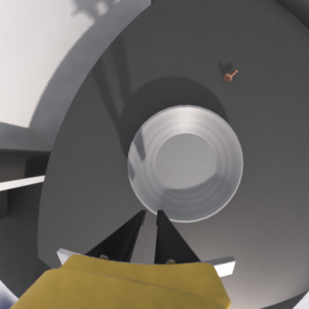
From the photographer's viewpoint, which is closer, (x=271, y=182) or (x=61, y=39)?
(x=271, y=182)

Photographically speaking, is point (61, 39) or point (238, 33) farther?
point (61, 39)

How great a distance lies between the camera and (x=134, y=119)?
0.194 meters

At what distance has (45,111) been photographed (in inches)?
16.93

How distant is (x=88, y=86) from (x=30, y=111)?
0.366 metres

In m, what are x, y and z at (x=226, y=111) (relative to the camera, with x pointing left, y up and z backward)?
(-0.108, 0.066, -0.189)

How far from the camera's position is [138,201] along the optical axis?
0.632 feet

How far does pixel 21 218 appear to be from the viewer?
0.881 m

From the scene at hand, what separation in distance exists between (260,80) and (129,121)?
243 mm

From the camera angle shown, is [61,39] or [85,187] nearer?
[85,187]

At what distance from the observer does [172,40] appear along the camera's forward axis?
7.64 inches

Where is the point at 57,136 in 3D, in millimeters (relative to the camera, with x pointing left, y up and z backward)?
(160, 29, -199)

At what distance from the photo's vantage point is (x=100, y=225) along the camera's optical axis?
0.194 metres

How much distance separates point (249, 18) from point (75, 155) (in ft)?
1.652

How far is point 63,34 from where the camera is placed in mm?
297

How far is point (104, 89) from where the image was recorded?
197 millimetres

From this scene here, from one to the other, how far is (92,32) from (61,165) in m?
0.571
